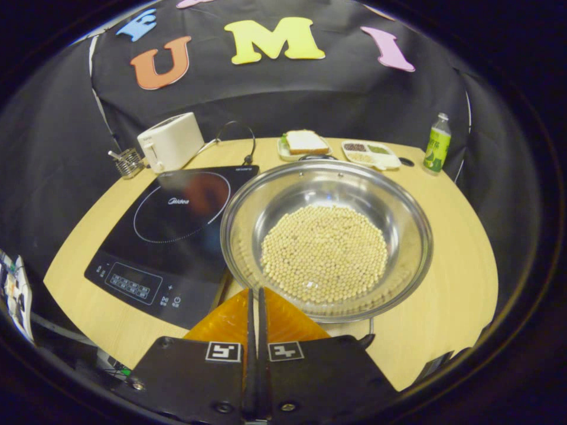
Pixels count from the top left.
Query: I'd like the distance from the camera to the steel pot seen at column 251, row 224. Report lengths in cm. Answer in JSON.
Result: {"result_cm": 27.8}
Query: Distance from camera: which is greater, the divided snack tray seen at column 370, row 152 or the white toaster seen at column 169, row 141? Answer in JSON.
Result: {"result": "divided snack tray"}
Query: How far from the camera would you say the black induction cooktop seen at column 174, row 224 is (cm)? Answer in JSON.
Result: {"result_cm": 26.2}
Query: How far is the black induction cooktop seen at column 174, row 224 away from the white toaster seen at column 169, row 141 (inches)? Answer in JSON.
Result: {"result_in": 12.4}
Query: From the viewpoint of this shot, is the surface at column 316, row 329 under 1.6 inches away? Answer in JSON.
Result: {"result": false}
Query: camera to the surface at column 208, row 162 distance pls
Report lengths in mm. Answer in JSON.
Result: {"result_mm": 523}
